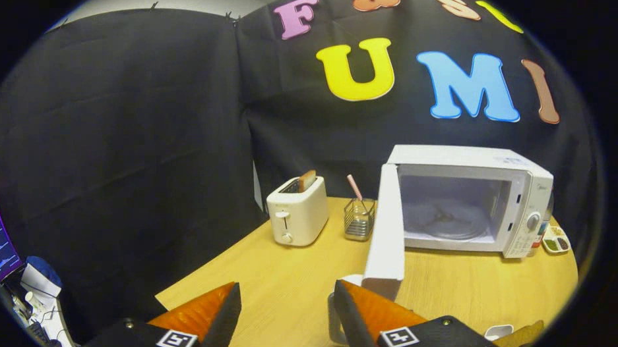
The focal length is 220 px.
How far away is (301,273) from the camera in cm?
44.4

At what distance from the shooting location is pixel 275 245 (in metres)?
0.581

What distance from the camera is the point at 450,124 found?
2.020 ft

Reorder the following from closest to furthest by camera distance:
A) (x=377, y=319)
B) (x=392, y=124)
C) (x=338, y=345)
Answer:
(x=377, y=319)
(x=338, y=345)
(x=392, y=124)

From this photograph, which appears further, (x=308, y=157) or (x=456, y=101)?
(x=308, y=157)

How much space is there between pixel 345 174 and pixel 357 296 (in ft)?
2.585

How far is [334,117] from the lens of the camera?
843 mm

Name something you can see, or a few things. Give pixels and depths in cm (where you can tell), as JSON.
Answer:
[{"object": "wooden table", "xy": [289, 323], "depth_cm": 29.4}, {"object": "white microwave", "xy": [518, 205]}, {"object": "wire holder", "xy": [358, 218]}, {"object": "food", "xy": [524, 335]}, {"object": "white toaster", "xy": [297, 214], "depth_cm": 52.3}, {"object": "glass turntable", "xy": [449, 222]}]

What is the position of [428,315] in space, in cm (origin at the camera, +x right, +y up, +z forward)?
(21.5, -26.1, 24.4)

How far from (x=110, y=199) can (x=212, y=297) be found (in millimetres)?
706

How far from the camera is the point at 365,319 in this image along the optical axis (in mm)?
82

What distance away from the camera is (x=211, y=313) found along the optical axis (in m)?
0.081

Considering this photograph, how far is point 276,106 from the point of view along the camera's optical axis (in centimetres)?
95.5

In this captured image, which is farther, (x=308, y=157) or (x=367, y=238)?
(x=308, y=157)

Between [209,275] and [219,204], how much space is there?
0.475 meters

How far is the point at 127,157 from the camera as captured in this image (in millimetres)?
544

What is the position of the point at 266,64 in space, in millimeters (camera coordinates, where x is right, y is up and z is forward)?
(-190, 620, 920)

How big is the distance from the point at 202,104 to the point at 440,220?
975 millimetres
